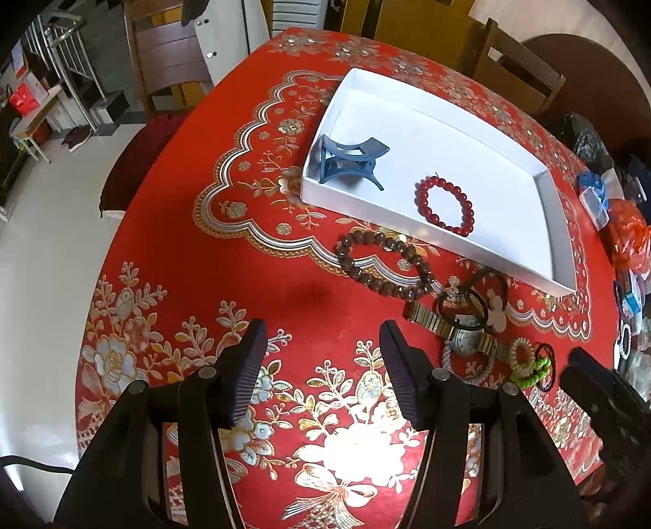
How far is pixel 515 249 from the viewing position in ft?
0.72

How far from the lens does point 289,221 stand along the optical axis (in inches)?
7.83

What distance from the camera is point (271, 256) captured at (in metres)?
0.19

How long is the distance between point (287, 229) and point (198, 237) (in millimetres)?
74

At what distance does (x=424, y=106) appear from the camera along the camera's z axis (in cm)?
26.4

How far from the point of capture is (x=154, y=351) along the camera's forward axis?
0.15 metres

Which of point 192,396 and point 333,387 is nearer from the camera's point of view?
point 192,396

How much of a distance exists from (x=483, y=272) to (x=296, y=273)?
17.7cm

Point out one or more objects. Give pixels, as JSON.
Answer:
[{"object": "brown bead bracelet", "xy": [385, 265]}, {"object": "green bead bracelet", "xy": [531, 368]}, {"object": "gold-band watch", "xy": [452, 330]}, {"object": "red bead bracelet", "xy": [444, 206]}, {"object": "white tray", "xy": [560, 228]}]

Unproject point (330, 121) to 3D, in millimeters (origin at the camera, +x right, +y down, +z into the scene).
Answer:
(8, -145, 220)

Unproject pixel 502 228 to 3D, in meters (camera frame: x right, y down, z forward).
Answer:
(0.201, -0.042, 0.226)

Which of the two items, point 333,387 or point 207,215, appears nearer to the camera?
point 333,387

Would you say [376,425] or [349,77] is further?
[349,77]

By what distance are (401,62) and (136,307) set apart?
0.54 m

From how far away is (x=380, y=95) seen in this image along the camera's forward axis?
26.8 centimetres

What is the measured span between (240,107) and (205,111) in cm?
4.4

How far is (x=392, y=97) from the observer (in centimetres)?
26.7

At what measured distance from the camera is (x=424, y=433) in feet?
0.52
